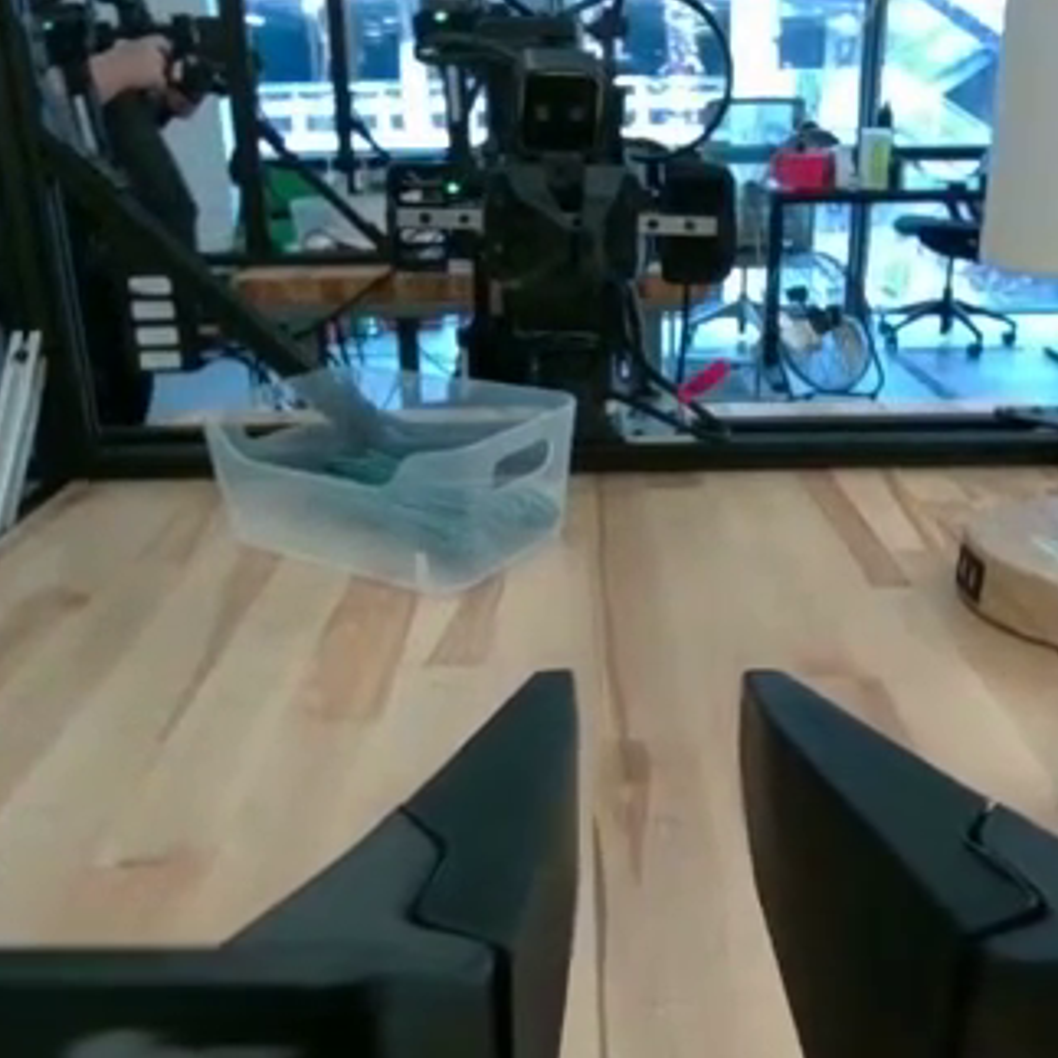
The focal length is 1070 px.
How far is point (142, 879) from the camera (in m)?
0.362
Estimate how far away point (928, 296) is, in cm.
445.0
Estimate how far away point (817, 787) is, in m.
0.087
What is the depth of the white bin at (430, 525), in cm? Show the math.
Physical size ~ 20.5 cm
Edge pixels: (214, 462), (566, 497)
Size in the image = sqrt((566 - 214)**2 + (497 - 462)**2) = 354 px
Distance from the camera = focal length * physical size / size in the image = 1070 * 20.5 / 354 = 62.0 cm
